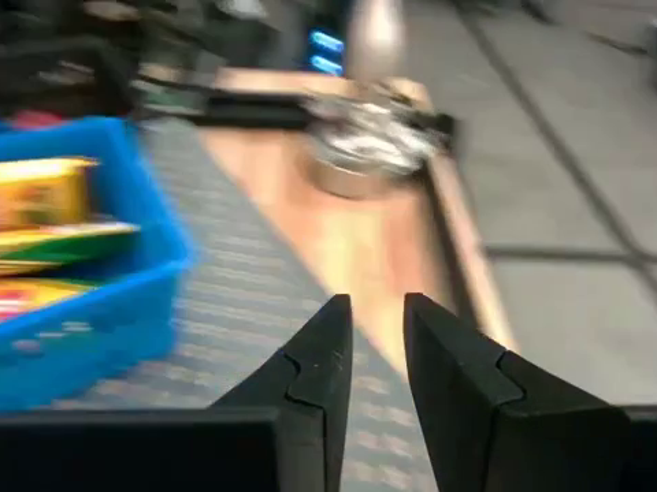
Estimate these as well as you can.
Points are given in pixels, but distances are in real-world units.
Input: Judging from the image, how far is point 255,320 from point 381,112?
Output: 0.341 meters
Input: Kindly provide the distance between point 549,286 and point 236,468.
Output: 1.857 meters
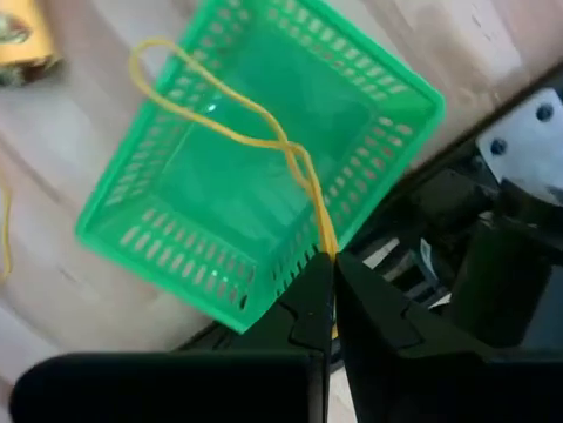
Input: Judging from the image, how far is the green bin at 265,165 from point 161,210?
Output: 0.069 meters
Input: Kindly provide the distance between point 68,106 and point 460,239.
Output: 0.220 meters
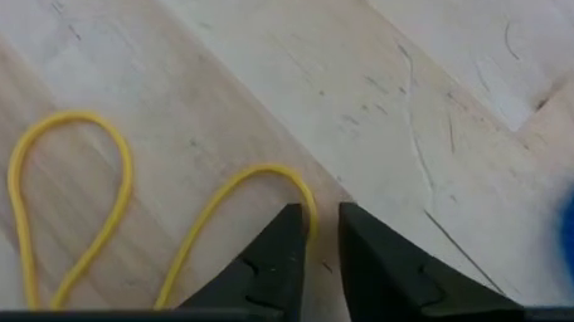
Input: Judging from the image, how far is point 251,286 from point 473,272?
Output: 0.068 meters
Input: Kindly provide the distance between point 567,234 and point 116,189.
Output: 0.121 meters
